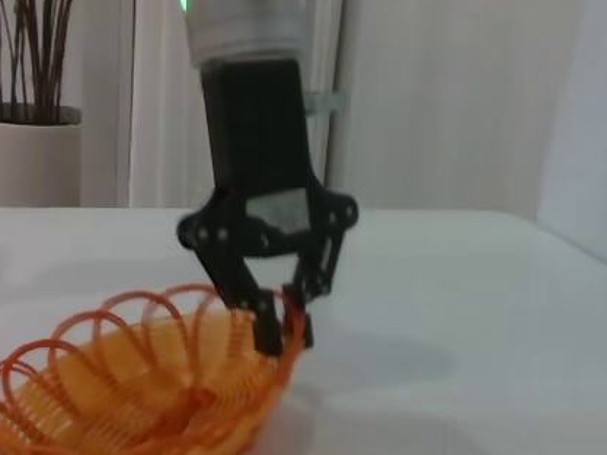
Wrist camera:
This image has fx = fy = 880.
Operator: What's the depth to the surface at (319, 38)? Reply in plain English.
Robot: The surface at (319, 38) is at a depth of 65.5 inches.
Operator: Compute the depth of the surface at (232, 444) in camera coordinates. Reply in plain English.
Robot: The distance from the camera to the surface at (232, 444) is 14.4 inches.
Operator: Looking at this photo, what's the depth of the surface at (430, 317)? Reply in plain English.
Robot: The surface at (430, 317) lies at roughly 23.5 inches from the camera.
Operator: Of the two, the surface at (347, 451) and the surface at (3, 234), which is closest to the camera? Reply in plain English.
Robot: Between the surface at (3, 234) and the surface at (347, 451), the nearer to the camera turns out to be the surface at (347, 451).
